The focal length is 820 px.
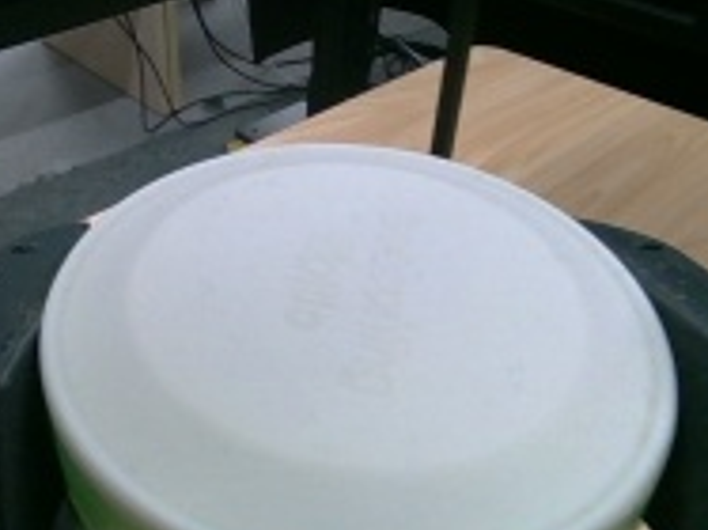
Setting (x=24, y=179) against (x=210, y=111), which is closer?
(x=24, y=179)

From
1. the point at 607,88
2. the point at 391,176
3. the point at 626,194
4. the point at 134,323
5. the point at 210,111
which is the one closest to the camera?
the point at 134,323

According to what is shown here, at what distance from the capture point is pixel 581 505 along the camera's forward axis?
6.5 cm

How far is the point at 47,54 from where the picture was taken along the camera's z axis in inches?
85.35

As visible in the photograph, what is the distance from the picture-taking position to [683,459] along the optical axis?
0.082 meters

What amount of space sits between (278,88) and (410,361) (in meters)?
2.033

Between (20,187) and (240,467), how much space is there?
1.723m

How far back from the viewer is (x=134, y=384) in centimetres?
6.8

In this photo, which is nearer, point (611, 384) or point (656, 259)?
point (611, 384)

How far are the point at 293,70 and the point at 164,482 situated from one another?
2.155m

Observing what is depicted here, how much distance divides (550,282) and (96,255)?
4.4cm

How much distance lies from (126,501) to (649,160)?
1.741ft

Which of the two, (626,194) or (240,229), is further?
(626,194)

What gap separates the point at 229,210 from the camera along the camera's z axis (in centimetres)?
8.5

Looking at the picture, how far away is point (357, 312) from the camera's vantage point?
0.250 feet

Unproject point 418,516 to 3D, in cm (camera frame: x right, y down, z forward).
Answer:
(0.4, 1.8, 6.2)

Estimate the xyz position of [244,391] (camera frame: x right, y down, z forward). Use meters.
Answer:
(-0.009, 0.010, 0.068)

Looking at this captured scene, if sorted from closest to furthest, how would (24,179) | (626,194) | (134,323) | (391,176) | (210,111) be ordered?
(134,323) < (391,176) < (626,194) < (24,179) < (210,111)

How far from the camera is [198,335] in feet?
0.237

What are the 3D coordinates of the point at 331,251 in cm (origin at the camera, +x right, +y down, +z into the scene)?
(-0.2, -0.1, 8.2)

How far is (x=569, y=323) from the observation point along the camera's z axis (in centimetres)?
7.9

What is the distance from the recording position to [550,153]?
1.799ft
